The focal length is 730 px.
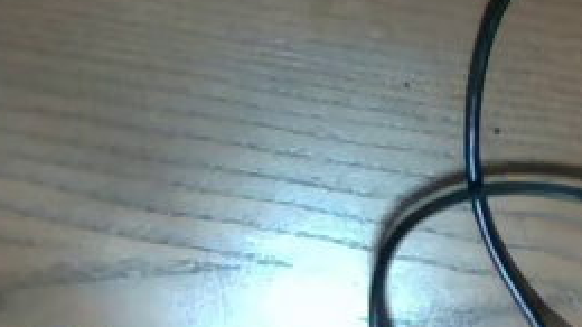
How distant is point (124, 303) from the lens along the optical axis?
244 mm

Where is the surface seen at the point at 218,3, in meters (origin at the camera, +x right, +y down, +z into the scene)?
(-0.020, -0.046, 0.213)

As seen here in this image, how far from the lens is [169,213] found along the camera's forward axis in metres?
0.233

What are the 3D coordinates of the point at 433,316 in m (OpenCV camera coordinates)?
(0.046, 0.050, 0.235)

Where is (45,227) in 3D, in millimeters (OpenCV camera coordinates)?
(-71, 19, 239)

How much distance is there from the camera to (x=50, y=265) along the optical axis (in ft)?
0.795

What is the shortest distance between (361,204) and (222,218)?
4.2 centimetres

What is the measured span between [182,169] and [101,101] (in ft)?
0.098

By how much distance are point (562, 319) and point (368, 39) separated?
11.2 cm

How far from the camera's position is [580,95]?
208mm

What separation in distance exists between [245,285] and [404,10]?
9.9cm

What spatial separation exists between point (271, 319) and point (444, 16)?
110mm

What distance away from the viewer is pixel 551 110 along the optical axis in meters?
0.211

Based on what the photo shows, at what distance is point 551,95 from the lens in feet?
0.686

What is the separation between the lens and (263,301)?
0.239m

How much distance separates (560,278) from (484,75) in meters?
0.073

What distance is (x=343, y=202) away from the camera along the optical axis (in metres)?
0.226

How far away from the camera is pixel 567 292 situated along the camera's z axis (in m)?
0.228
